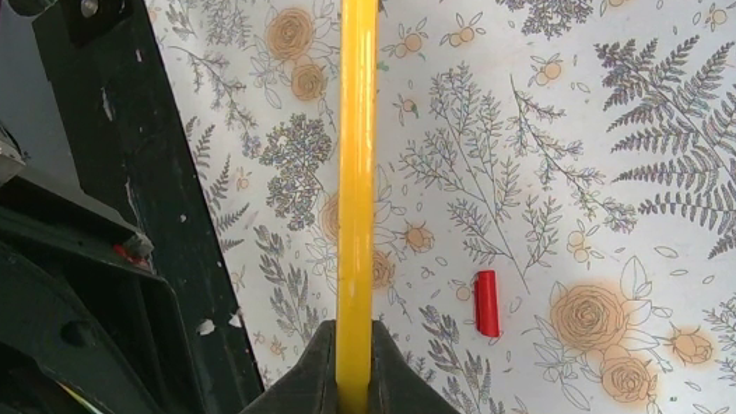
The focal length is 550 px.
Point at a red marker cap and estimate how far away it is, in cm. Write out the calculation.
Position in the image: (486, 283)
Opposite edges: (485, 270), (488, 336)
Apparent span = √((488 − 485)² + (336 − 270)²) = 66 px
True span ≈ 4.1 cm
Depth = focal length × true span / apparent span = 550 × 4.1 / 66 = 34.2 cm
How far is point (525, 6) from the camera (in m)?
0.344
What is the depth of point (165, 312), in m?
0.206
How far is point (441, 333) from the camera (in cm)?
36.4
